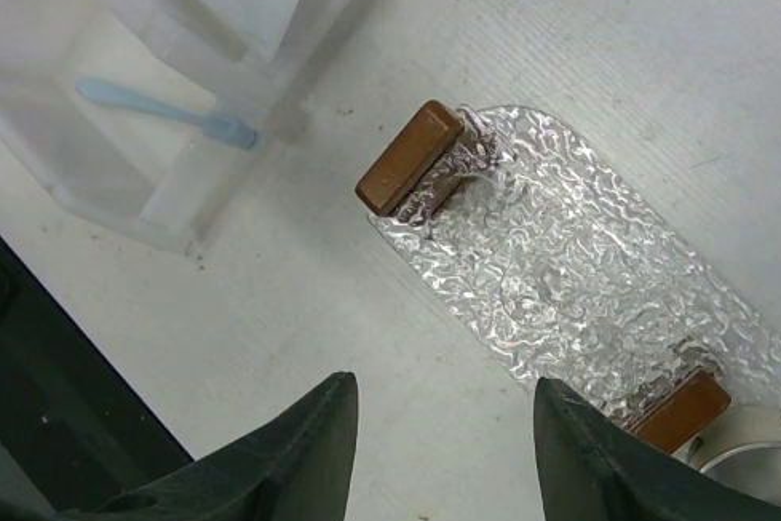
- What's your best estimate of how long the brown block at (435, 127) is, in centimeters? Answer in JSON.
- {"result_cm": 5.9}
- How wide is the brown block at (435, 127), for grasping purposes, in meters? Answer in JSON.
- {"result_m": 0.021}
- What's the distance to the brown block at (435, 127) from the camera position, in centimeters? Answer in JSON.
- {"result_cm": 29.0}
